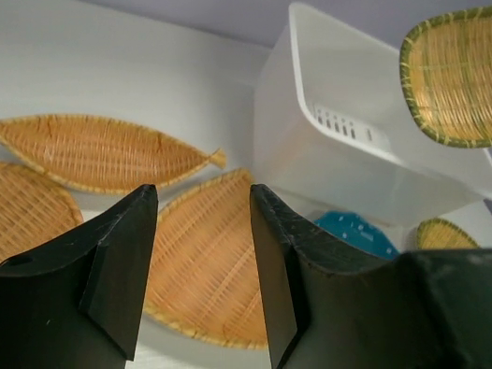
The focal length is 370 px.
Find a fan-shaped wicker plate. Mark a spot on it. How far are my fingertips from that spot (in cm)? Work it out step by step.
Where the fingertips would meet: pixel (201, 190), depth ≈ 14.9 cm
Fan-shaped wicker plate: pixel (204, 293), depth ≈ 40.5 cm
Forward = object depth − fingertip depth = 40.5 − 14.9 = 25.6 cm
Right of the fingertips ≈ -0.7 cm
Down from the fingertips ≈ 14.3 cm
Total distance = √(forward² + right² + down²) = √(25.6² + (-0.7)² + 14.3²) = 29.3 cm
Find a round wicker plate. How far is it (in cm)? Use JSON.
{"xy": [436, 234], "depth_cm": 62.8}
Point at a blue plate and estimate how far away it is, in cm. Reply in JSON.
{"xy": [347, 226], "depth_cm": 54.8}
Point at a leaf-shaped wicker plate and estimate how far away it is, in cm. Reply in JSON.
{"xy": [89, 153], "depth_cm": 44.6}
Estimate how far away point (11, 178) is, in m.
0.38
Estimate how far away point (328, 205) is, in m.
0.56
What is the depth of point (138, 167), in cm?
46.5
